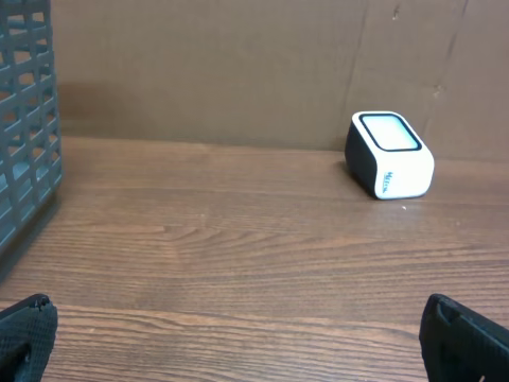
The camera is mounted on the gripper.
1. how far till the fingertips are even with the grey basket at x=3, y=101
0.209 metres
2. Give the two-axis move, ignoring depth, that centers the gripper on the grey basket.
left by 0.185 metres and up by 0.017 metres
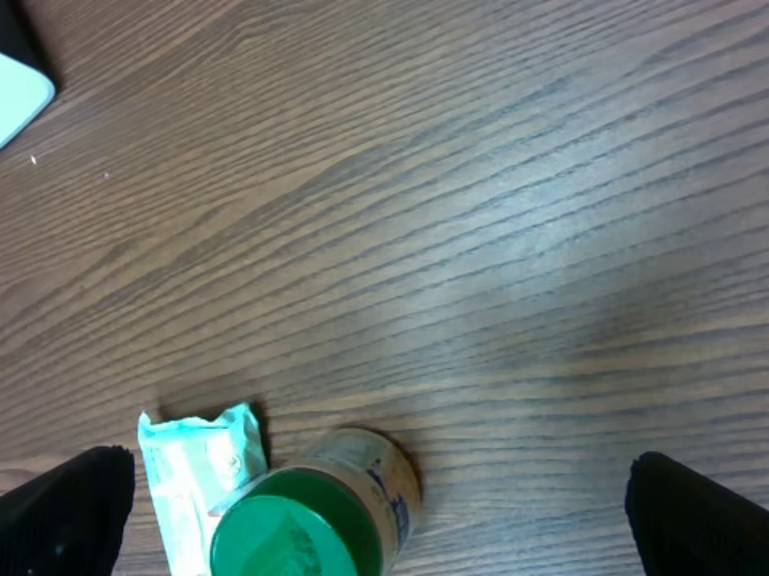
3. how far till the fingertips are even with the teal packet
0.139 metres
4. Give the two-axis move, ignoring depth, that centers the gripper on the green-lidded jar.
left by 0.021 metres and down by 0.085 metres
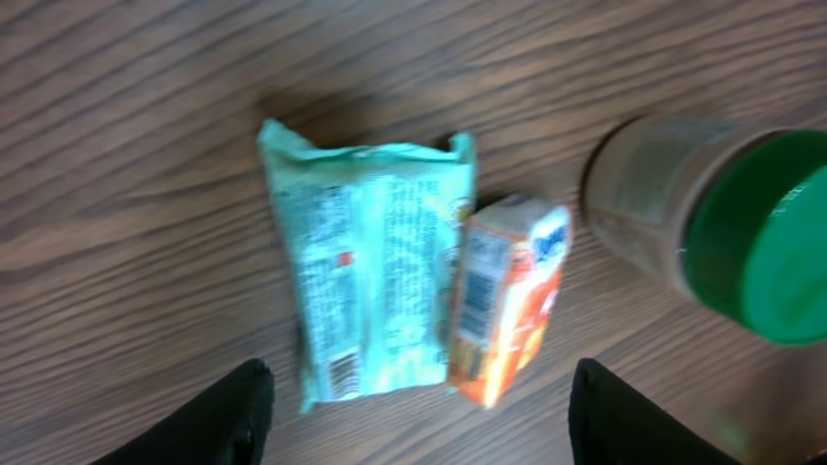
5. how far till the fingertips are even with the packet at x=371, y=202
0.066 metres
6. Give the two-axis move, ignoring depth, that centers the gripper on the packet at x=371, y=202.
left by 0.015 metres and up by 0.017 metres
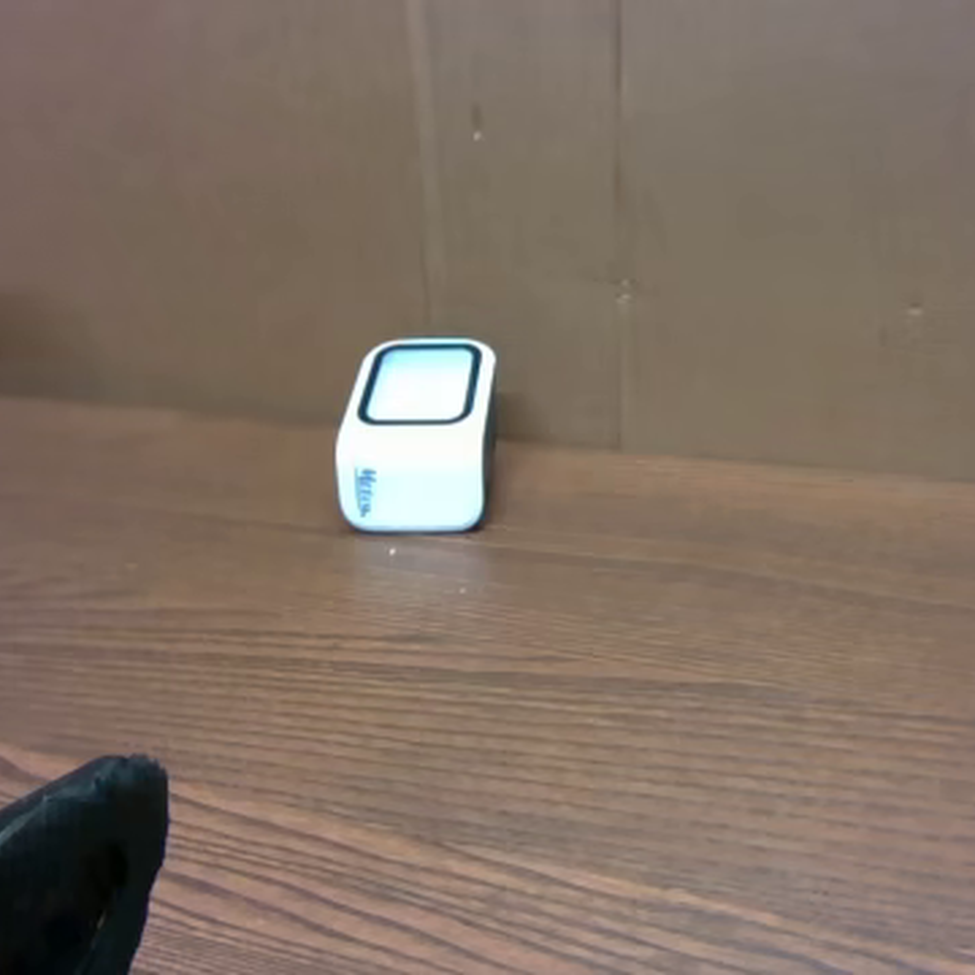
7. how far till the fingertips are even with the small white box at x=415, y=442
0.417 metres
